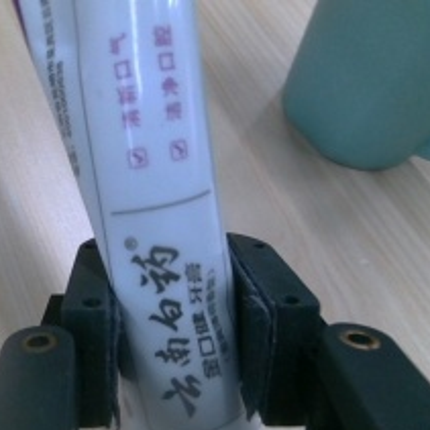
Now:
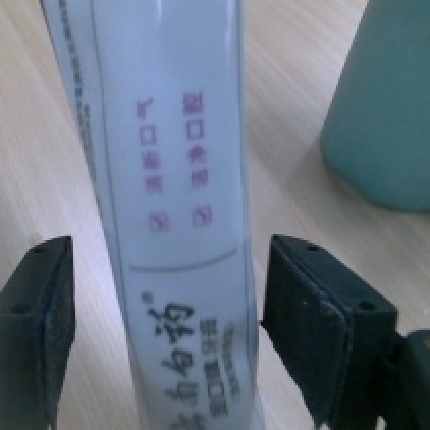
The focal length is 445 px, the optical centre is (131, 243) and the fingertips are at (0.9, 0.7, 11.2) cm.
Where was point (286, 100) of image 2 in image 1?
[252, 49]
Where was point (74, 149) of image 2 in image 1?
[33, 79]
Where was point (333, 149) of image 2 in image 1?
[292, 103]
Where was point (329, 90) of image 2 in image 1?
[294, 42]
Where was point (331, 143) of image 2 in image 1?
[291, 97]
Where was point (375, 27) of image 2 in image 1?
out of view
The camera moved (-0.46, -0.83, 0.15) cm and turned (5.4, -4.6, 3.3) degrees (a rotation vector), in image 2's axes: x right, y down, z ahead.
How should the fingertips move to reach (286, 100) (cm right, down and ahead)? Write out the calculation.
Match in image 1: (252, 49)
Lens distortion: small, but the shift is too small to rely on once the turn is undone
Estimated depth ~ 23.9 cm
Right of the camera = (x - centre x) * depth / focal length = (286 - 131) * 23.9 / 445 = 8.3 cm
Down from the camera = (y - centre y) * depth / focal length = (100 - 243) * 23.9 / 445 = -7.7 cm
Offset = (right, down, depth) - fingertips = (8.3, -7.7, 23.9) - (0.9, 0.7, 11.2) = (7.4, -8.4, 12.7) cm
Would the fingertips close on that exact spot? no
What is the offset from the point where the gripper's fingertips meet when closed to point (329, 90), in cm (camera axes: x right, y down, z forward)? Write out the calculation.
Match in image 1: (294, 42)
Lens distortion: small, but the shift is too small to rely on once the turn is undone
Estimated depth ~ 24.4 cm
Right of the camera = (x - centre x) * depth / focal length = (329 - 131) * 24.4 / 445 = 10.9 cm
Down from the camera = (y - centre y) * depth / focal length = (90 - 243) * 24.4 / 445 = -8.4 cm
Offset = (right, down, depth) - fingertips = (10.9, -8.4, 24.4) - (0.9, 0.7, 11.2) = (10.0, -9.1, 13.2) cm
Would the fingertips close on that exact spot? no
